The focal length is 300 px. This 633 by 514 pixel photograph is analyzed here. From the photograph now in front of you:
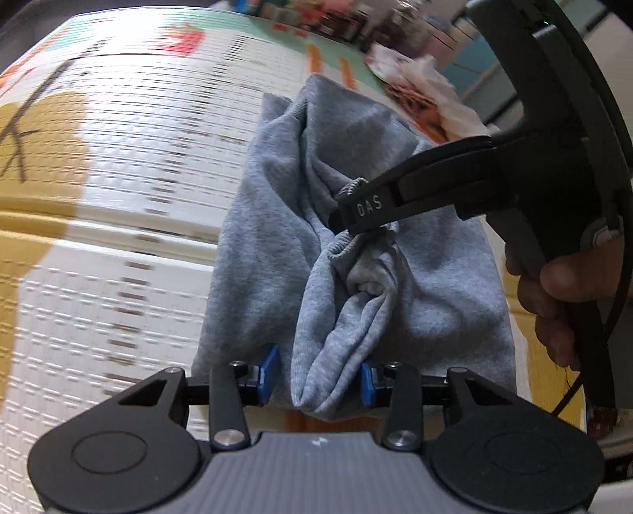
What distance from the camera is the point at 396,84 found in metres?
0.47

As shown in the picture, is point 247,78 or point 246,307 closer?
point 246,307

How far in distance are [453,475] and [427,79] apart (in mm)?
592

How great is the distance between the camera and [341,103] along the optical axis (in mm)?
220

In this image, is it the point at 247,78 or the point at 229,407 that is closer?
the point at 229,407

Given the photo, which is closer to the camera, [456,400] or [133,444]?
[133,444]

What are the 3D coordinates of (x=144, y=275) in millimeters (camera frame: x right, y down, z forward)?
(-116, 0, 174)

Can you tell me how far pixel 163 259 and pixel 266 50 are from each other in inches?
16.55

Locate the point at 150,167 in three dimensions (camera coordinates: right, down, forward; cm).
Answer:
(-14.2, -9.0, 21.0)

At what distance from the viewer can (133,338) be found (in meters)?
0.15

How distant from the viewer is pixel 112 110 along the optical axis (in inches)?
8.60

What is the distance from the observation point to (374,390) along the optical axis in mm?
94

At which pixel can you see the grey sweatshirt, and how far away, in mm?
(277, 237), 166 mm

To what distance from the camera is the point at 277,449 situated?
0.182 feet

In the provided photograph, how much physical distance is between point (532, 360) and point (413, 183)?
0.38 metres

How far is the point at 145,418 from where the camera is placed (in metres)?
0.06

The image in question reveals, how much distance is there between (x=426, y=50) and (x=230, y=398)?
0.94 metres

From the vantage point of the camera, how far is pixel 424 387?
0.09 metres
